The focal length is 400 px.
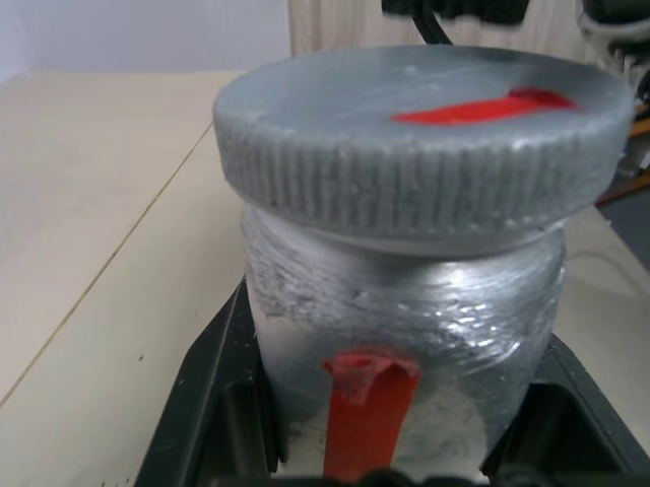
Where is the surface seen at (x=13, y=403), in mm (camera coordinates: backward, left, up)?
(-209, 165, -84)

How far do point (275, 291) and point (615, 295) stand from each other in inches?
11.03

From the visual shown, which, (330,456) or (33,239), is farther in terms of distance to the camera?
(33,239)

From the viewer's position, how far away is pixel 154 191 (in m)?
0.364

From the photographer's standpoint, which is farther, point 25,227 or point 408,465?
point 25,227

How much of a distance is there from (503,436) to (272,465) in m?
0.039

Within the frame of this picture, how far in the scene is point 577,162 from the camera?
0.048 metres

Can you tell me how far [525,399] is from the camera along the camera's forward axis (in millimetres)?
63

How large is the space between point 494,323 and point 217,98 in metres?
0.052

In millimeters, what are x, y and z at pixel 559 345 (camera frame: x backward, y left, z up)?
(-68, -40, -17)

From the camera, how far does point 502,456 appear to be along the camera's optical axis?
67 mm

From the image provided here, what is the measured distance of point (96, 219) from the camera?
33.4 centimetres

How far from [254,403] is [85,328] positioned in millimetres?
232

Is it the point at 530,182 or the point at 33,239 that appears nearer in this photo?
the point at 530,182

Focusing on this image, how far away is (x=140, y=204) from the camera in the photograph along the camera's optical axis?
0.349 metres

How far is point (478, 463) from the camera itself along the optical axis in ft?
0.211

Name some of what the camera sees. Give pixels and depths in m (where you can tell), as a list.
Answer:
- grey ribbed lid (416, 132)
- jar (406, 304): 0.053 m

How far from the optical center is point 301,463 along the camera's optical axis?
0.220ft
